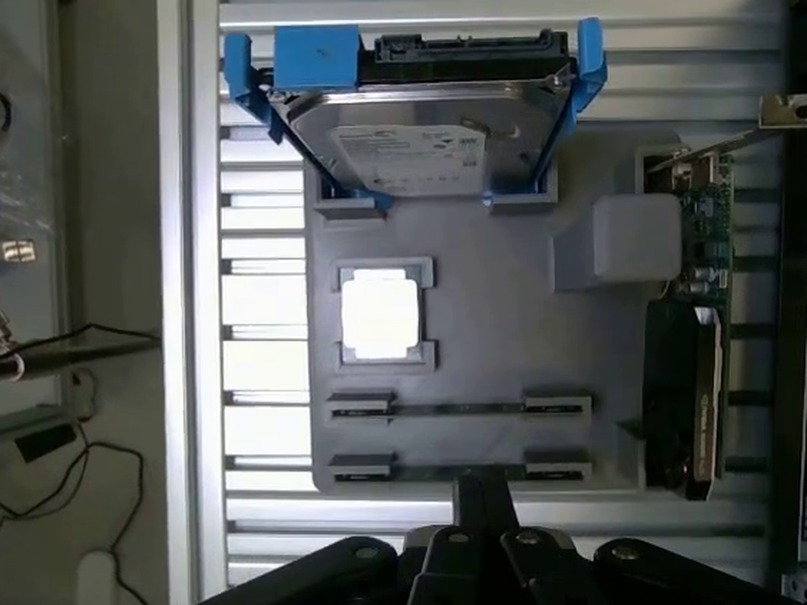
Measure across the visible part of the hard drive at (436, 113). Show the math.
True size ≈ 11.2 cm
Endpoints: (258, 118), (580, 110)
Apparent size = √((580 − 258)² + (118 − 110)²) = 322 px
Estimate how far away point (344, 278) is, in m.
0.32
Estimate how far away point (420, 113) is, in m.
0.19
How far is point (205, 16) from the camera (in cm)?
33.5
